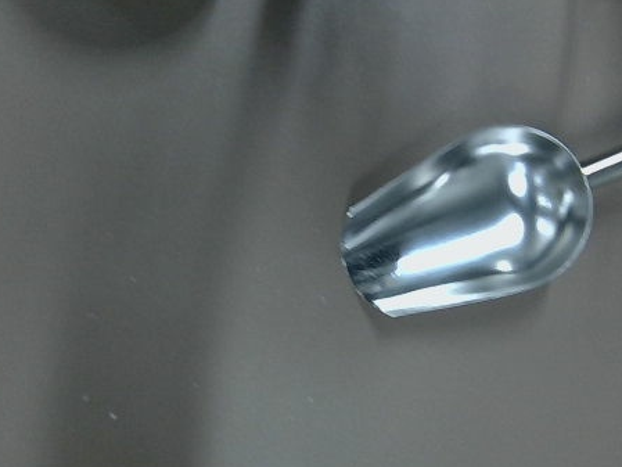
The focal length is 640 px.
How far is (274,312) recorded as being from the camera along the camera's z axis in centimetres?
39.6

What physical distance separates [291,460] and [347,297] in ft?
0.350

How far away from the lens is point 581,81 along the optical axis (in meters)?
0.408

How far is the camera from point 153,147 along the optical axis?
399 millimetres

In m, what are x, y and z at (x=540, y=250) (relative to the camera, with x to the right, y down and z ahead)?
(0.134, 0.010, 0.366)

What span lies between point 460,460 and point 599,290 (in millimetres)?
142

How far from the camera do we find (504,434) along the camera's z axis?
0.397 metres

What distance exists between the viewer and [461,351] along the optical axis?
39.9 cm

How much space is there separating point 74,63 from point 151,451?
0.238 metres

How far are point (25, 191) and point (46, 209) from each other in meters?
0.016

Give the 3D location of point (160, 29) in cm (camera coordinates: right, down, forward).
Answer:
(-9.1, -12.4, 40.4)

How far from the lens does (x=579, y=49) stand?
40.9 centimetres

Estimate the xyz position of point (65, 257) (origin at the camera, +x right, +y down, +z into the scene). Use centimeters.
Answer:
(-14.6, 1.4, 39.5)

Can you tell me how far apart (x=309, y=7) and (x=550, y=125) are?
0.170m

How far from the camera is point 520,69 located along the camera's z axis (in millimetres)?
407

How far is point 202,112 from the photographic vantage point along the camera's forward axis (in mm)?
401

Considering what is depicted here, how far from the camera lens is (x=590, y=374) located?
1.313 ft

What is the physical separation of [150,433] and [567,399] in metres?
0.263
